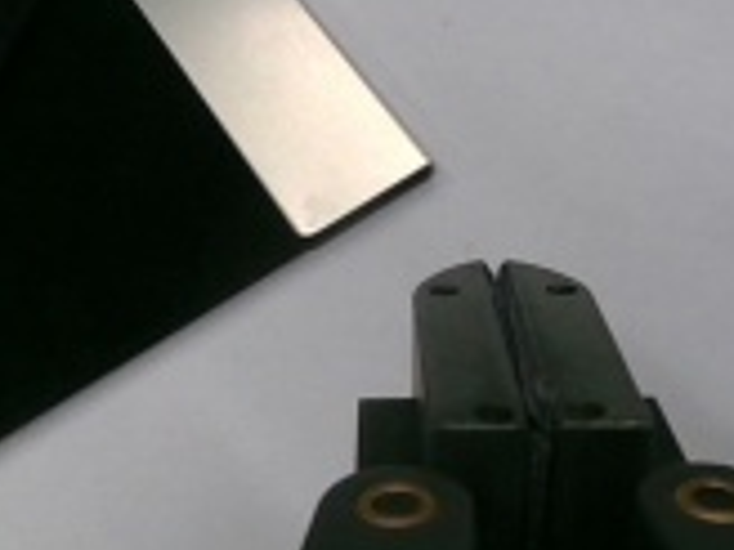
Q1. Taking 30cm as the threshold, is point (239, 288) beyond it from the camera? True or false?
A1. false

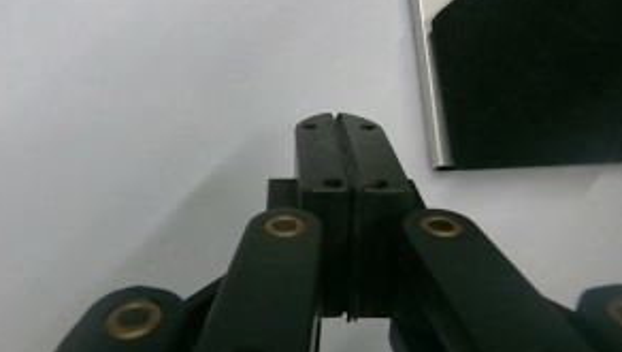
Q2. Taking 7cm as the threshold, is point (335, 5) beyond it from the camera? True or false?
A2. true

